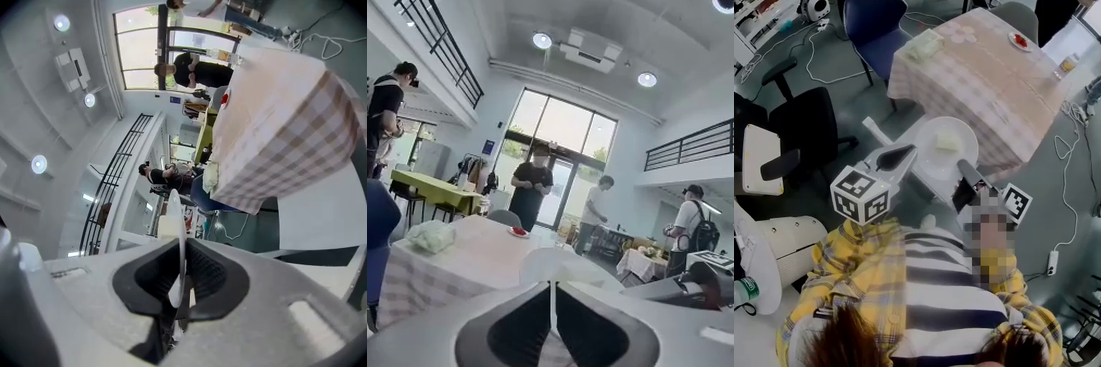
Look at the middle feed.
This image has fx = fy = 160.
Q: Need to know if the plate at (518,233) is further from the camera than the table at (462,255).
[a] No
[b] Yes
A: b
Q: From the camera, how far is the spot at pixel (562,65)?
[a] 1497 cm
[b] 260 cm
[c] 835 cm
[d] 466 cm
A: d
Q: At what distance from the camera does the spot at pixel (498,109) appear?
[a] 858 cm
[b] 478 cm
A: b
Q: Find the depth of the spot at pixel (591,99).
[a] 327 cm
[b] 788 cm
[c] 508 cm
A: c
Q: How far do you reckon the table at (462,255) is from the plate at (518,233)?
[a] 95 cm
[b] 46 cm
A: b
Q: Distance of the spot at pixel (452,125) from the lens?
[a] 458 cm
[b] 212 cm
A: a
